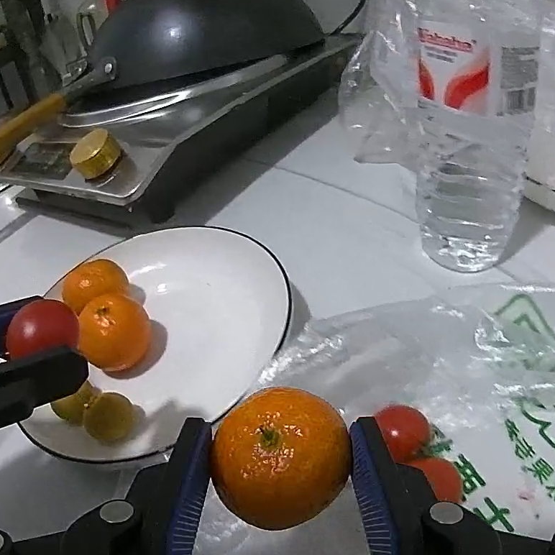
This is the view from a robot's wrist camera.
From the lens, the tomato at pixel x=43, y=323 is about 13.2 cm away.
Edge to edge, the orange fruit at pixel x=279, y=456 spans 3.8 cm.
Between the white plate at pixel x=211, y=291 and the orange fruit at pixel x=279, y=456, the one closer to the camera is the orange fruit.
